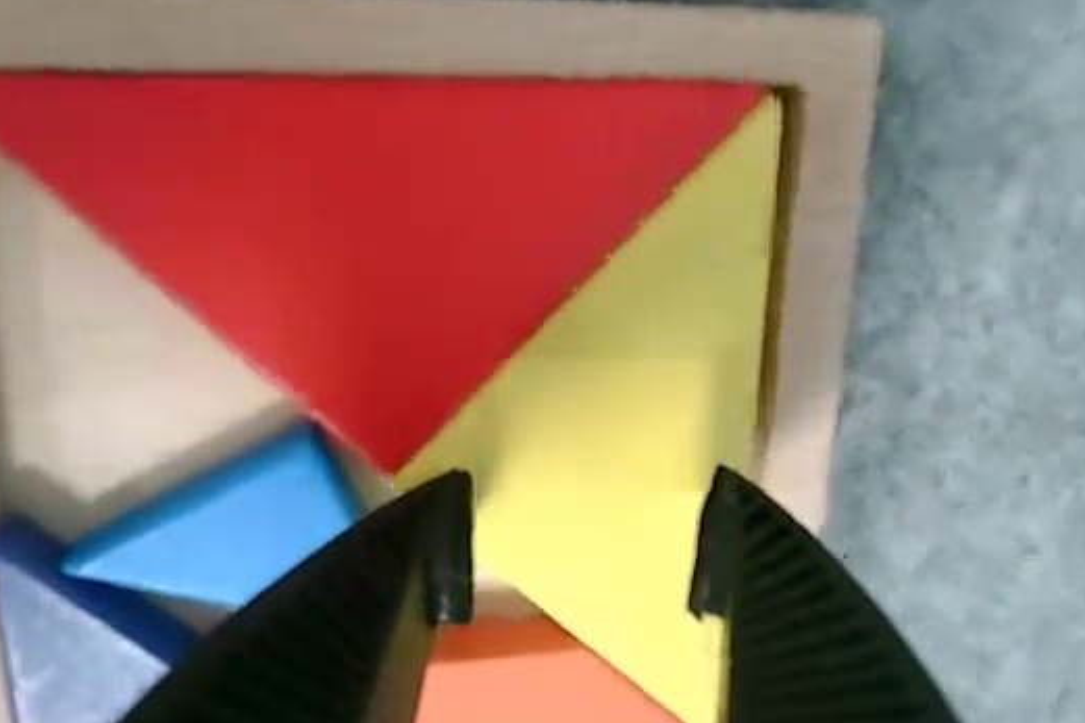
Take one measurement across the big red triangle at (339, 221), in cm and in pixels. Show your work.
Real size ≈ 4.3 cm
Edge pixels: (337, 431), (342, 77)
Size in pixels = sqrt((342 - 337)^2 + (431 - 77)^2) = 354 px
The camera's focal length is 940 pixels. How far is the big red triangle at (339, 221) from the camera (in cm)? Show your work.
Distance from the camera = focal length * real size / size in pixels = 940 * 4.3 / 354 = 11.4 cm
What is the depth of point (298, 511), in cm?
12.2
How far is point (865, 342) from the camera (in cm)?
14.1
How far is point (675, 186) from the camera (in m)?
0.118
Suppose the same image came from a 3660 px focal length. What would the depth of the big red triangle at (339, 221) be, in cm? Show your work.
Distance from the camera = focal length * real size / size in pixels = 3660 * 4.3 / 354 = 44.5 cm
